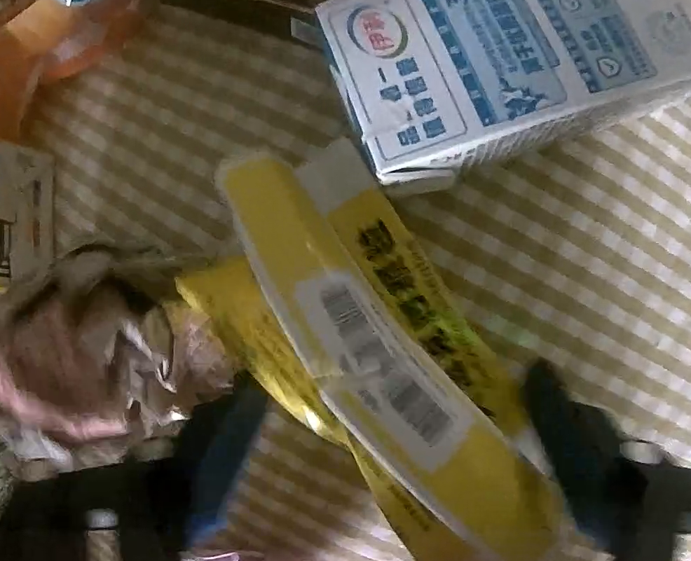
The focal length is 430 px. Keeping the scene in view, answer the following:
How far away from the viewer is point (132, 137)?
11.1 cm

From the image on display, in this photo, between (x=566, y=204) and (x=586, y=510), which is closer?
(x=586, y=510)

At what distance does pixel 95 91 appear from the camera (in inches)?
4.49

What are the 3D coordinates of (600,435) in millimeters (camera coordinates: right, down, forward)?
(50, 32, 71)

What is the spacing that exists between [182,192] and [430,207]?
0.212 feet

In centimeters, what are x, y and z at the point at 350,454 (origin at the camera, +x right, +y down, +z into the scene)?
(0.0, 4.3, 10.1)

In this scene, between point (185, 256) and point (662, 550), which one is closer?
point (662, 550)

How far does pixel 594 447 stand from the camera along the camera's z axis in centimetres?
6.8

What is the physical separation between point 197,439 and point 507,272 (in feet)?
0.251

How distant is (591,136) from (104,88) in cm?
14.5

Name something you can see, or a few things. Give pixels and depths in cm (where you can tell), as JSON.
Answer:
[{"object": "blue-and-white milk carton", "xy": [522, 59]}, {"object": "yellow flattened box", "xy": [389, 367], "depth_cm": 7.9}]

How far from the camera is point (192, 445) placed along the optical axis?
76 mm

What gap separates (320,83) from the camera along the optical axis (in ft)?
0.334

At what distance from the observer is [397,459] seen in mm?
73

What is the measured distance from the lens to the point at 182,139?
10.8cm

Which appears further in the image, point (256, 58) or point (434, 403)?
point (256, 58)

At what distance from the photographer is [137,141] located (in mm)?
111

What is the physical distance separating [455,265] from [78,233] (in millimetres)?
110
